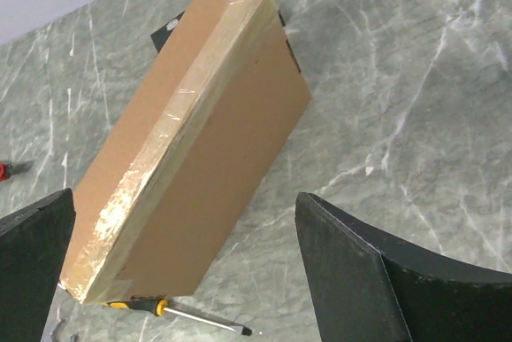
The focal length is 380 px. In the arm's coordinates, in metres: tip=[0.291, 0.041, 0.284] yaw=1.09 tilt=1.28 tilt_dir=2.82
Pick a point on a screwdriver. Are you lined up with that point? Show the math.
Screwdriver: at (157, 307)
Spot straight below the gripper: (319, 260)
Gap right in the picture ≈ -0.173 m
Gap up in the picture ≈ -0.045 m
Picture right, in the arm's axes = (cos(yaw), sin(yaw)) = (cos(1.09), sin(1.09)) = (0.462, 0.887)
Picture up, in the arm's axes = (-sin(yaw), cos(yaw)) = (-0.887, 0.462)
Move = gap right × picture right + gap up × picture up = -0.173 × (0.462, 0.887) + (-0.045) × (-0.887, 0.462) = (-0.040, -0.174) m
New position = tip + move = (0.291, 0.041) + (-0.040, -0.174) = (0.251, -0.133) m
Length of the move = √((-0.040)² + (-0.174)²) = 0.179 m
Lined up (within 0.02 m)? 0.179 ≥ 0.02, so no
